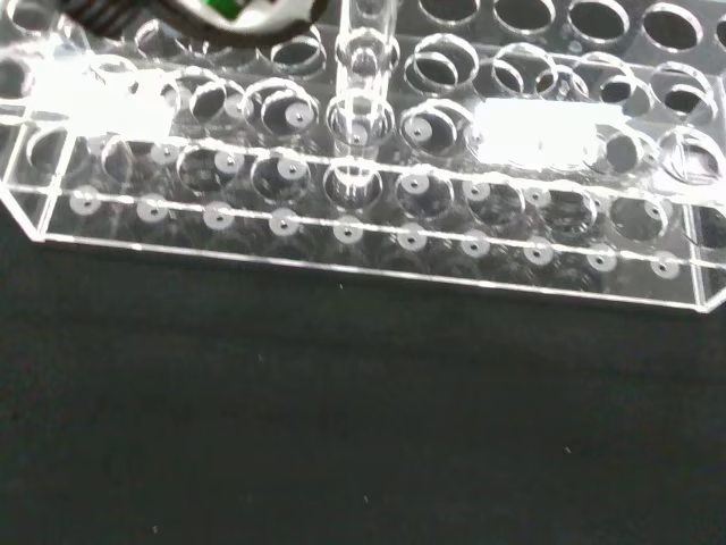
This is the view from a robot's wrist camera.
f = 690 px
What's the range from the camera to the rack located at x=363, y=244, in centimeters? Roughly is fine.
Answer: It's 26 cm away.
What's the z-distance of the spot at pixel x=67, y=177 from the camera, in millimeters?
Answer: That's 225 mm.
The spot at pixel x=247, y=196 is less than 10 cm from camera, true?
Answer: No.
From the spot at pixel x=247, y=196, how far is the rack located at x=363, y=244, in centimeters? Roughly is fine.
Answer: The distance is about 5 cm.
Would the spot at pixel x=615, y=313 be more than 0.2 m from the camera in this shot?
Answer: Yes.
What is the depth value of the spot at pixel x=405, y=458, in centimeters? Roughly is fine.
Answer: The camera is 23 cm from the spot at pixel x=405, y=458.
